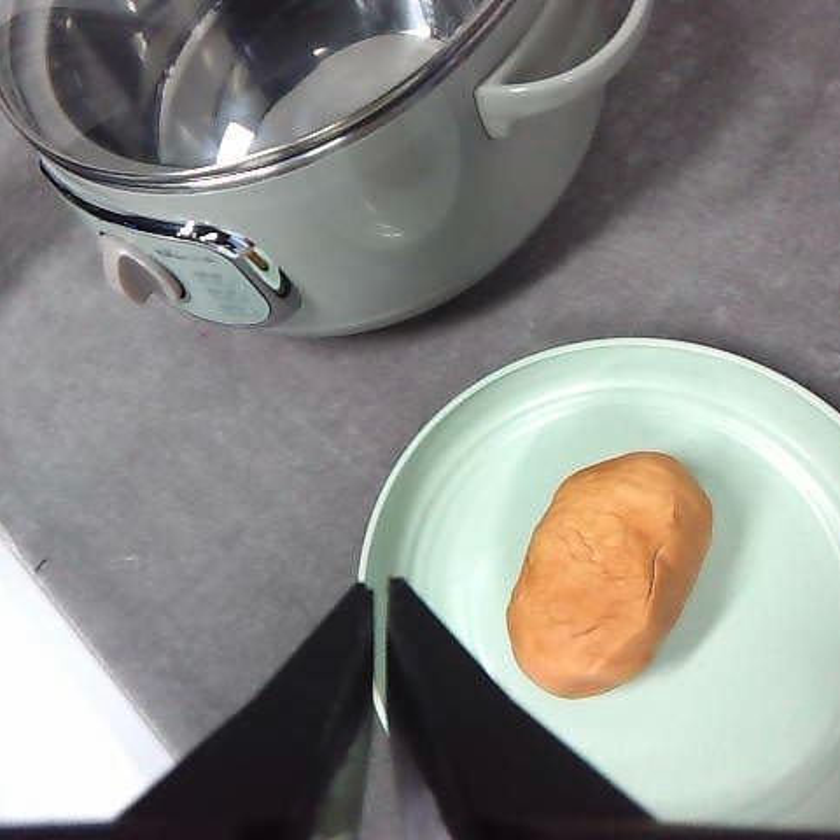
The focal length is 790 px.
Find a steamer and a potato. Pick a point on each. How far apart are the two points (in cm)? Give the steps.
Steamer: pixel (312, 210), depth ≈ 27.7 cm
Potato: pixel (608, 571), depth ≈ 26.1 cm
Difference across the image ≈ 15.8 cm
Depth difference = 27.7 - 26.1 = 1.6 cm
Distance = √(difference across the image² + depth difference²) = √(15.8² + 1.6²) = 15.9 cm
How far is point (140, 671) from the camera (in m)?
0.361
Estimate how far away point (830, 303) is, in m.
0.323
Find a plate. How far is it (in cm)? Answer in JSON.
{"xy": [800, 665], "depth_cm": 27.8}
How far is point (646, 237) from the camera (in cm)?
35.7
